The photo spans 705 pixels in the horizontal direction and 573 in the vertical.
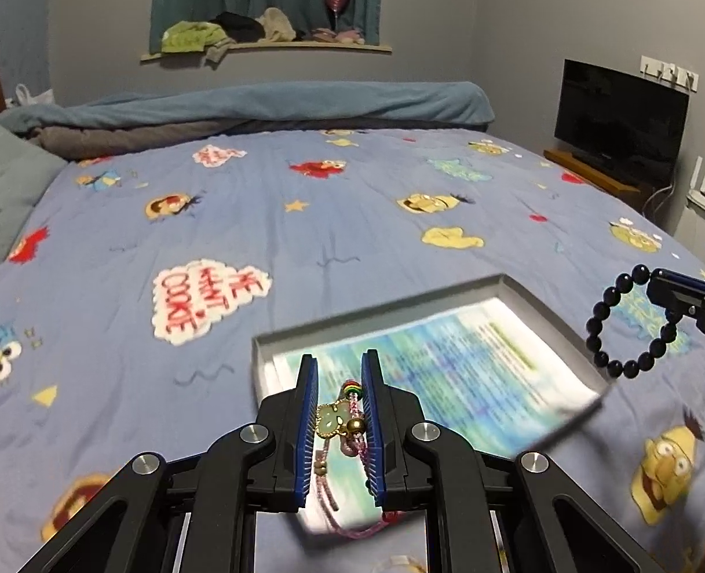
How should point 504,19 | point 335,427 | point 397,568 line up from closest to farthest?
1. point 335,427
2. point 397,568
3. point 504,19

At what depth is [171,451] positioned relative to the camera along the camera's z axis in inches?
9.43

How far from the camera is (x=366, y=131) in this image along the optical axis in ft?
3.596

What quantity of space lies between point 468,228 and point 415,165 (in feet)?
1.080

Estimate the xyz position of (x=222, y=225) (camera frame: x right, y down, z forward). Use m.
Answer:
(-0.211, -0.099, 0.547)

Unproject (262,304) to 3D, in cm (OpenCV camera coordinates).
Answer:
(-10.2, 2.1, 39.8)

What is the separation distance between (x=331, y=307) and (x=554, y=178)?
30.86 inches

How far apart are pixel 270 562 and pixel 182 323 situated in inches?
10.46

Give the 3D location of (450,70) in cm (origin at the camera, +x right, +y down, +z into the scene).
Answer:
(73.6, -158.5, 221.6)

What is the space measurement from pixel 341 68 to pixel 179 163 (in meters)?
1.704

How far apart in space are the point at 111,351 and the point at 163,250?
0.207 m

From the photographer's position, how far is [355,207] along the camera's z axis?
613mm

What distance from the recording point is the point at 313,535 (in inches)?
7.80

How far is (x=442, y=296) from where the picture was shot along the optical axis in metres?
0.378

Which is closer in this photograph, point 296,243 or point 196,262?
point 196,262

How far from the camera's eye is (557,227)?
0.583 m

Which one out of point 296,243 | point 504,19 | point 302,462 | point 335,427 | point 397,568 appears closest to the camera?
point 302,462

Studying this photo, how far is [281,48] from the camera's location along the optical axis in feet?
5.980

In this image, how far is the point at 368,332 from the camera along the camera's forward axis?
1.184 feet

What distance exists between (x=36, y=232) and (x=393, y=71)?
2.325 meters

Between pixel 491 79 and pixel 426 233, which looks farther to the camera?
pixel 491 79

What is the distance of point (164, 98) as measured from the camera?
937mm

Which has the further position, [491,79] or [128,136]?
[491,79]
